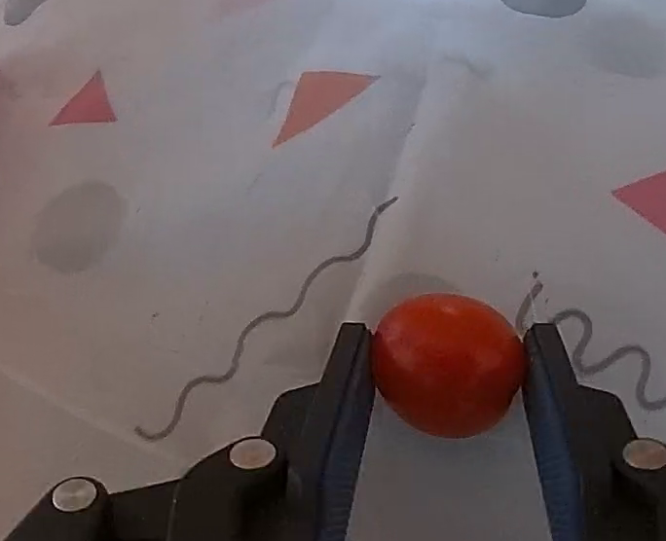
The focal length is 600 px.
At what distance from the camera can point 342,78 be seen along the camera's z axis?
0.174 meters

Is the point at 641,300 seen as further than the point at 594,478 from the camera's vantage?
Yes

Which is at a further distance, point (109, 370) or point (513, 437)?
point (109, 370)

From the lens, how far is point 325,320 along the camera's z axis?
5.60 inches

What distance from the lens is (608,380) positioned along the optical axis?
0.123 meters

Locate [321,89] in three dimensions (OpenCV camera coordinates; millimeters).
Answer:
(-4, -54, 173)

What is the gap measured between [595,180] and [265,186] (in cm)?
8.9

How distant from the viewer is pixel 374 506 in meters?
0.120

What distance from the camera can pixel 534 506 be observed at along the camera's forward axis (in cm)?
11.4

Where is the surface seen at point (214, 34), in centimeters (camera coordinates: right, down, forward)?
(-4.3, -7.9, 19.2)

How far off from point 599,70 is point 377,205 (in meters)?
0.080

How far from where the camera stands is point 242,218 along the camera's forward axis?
15.8 cm

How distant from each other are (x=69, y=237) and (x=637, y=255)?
15.6 cm

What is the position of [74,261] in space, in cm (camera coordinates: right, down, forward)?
(-7.5, 0.0, 16.1)

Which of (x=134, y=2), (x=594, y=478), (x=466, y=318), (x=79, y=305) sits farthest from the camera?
(x=134, y=2)

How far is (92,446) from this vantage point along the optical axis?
136 millimetres

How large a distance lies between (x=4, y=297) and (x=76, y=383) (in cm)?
4.0

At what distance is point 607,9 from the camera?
0.542ft

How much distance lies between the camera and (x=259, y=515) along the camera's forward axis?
7.5cm

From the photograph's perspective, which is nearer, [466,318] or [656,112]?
[466,318]

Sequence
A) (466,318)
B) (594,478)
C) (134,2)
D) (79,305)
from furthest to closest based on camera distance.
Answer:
(134,2) → (79,305) → (466,318) → (594,478)

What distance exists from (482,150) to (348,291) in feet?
0.175

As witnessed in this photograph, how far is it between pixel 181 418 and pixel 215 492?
65 mm
